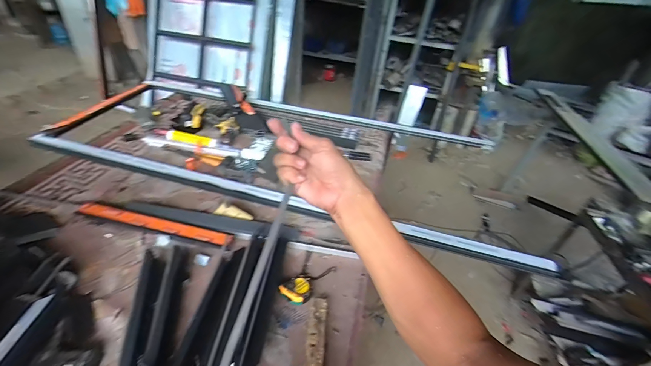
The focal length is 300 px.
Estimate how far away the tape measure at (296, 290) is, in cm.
79.0
